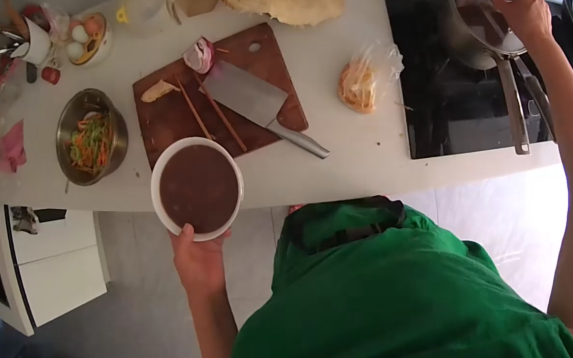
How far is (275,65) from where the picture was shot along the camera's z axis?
58.6cm

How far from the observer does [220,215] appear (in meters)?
0.403

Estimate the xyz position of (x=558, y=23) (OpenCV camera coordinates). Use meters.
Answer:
(0.709, -0.389, 0.455)

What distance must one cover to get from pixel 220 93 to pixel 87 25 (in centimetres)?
42.6

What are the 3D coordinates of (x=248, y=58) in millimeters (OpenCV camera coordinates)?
(-85, -252, 593)

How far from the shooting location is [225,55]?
1.960 ft

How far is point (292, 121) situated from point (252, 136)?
86 millimetres

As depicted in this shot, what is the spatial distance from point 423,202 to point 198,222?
1.211 meters

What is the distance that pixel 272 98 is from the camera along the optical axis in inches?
22.72

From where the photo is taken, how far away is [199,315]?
15.20 inches

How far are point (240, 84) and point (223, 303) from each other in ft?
1.361

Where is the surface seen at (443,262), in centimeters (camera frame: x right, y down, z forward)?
(13.2, 7.7, 22.6)

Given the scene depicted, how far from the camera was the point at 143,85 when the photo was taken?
1.968ft

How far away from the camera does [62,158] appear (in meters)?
0.567

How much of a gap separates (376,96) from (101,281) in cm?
173.7

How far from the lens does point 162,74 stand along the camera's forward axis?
0.600 meters

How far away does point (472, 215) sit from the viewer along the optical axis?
133.6 centimetres

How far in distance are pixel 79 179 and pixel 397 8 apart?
2.735ft
